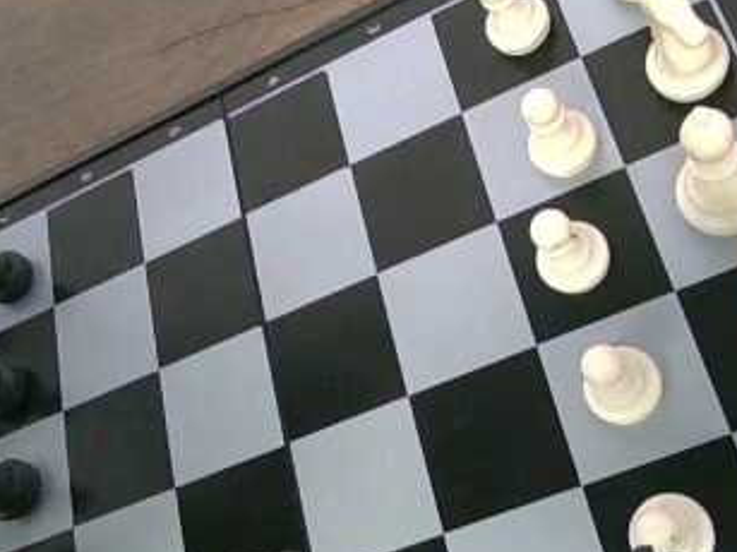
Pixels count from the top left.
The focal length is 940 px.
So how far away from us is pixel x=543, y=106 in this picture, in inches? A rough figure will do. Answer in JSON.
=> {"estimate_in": 8}
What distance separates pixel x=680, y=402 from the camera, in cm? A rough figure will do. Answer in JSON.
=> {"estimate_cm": 18}
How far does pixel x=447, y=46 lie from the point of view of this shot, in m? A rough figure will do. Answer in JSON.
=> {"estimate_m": 0.24}
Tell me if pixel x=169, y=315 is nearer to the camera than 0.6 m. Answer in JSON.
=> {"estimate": true}
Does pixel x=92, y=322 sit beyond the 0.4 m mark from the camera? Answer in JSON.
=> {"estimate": false}
